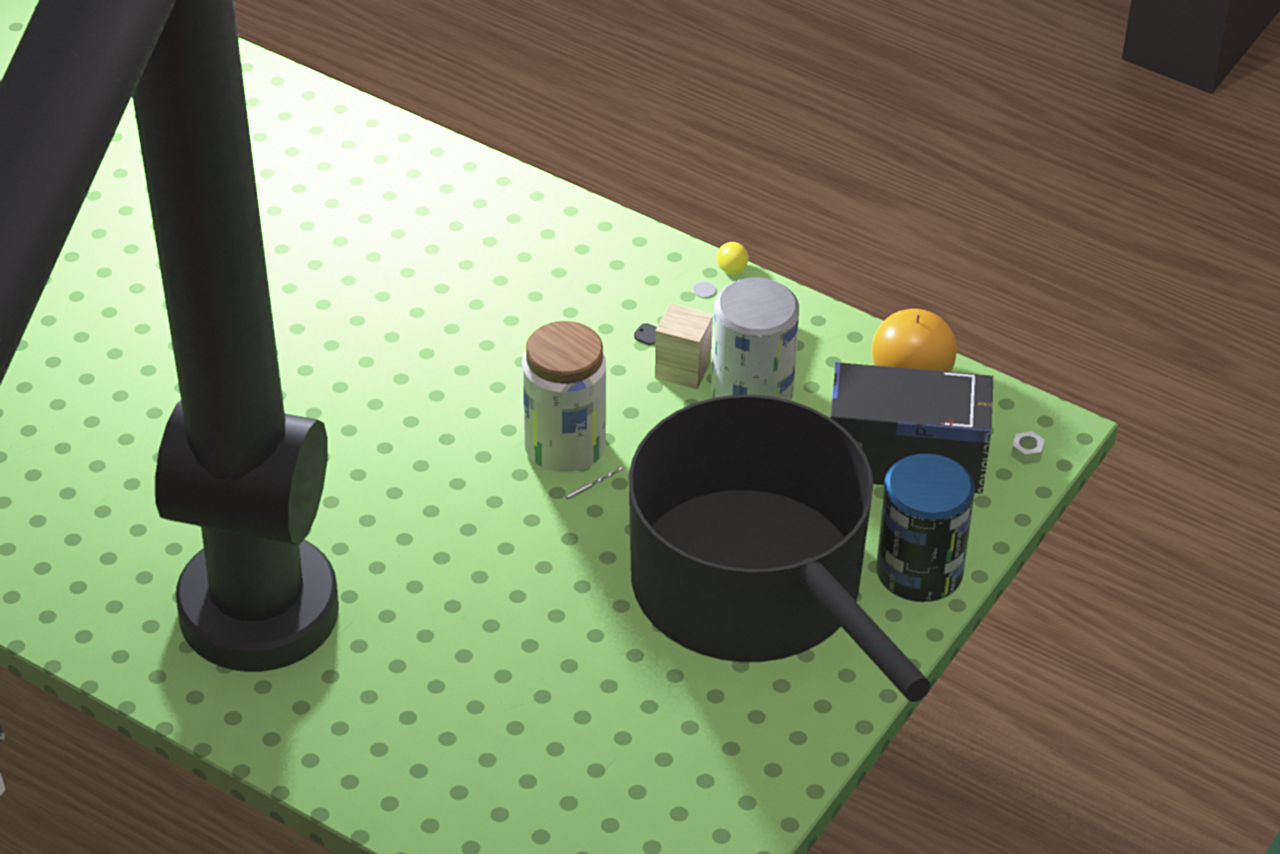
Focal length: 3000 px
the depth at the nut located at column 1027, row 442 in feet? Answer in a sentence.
Seen from the camera, the nut located at column 1027, row 442 lies at a depth of 8.7ft.

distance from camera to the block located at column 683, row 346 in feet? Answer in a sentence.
In camera coordinates, the block located at column 683, row 346 has a depth of 8.7ft.

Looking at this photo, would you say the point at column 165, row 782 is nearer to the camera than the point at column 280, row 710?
No.

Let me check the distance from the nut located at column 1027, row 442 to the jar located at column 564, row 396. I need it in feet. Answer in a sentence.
Measured in 3D, the distance from the nut located at column 1027, row 442 to the jar located at column 564, row 396 is 1.4ft.

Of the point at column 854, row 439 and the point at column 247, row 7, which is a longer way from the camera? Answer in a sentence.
Depth comparison of the point at column 854, row 439 and the point at column 247, row 7: the farther is the point at column 247, row 7.

